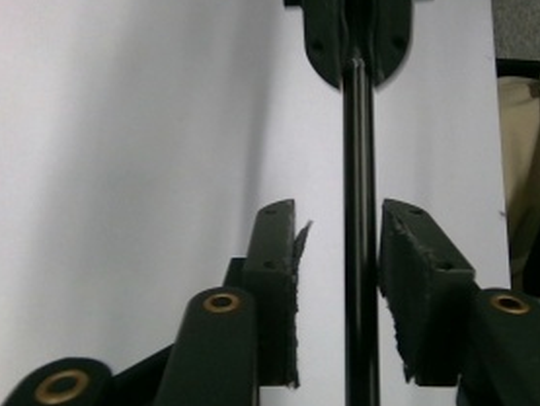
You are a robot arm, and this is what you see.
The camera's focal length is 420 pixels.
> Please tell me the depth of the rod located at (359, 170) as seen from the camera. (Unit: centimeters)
8.8
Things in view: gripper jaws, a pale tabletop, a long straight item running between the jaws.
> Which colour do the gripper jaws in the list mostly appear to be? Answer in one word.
Black
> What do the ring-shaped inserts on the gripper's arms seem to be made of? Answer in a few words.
Brass-coloured metal
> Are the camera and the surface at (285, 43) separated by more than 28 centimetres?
no
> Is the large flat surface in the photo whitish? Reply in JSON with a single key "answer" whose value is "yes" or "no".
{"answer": "yes"}
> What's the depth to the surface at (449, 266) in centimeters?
7.2
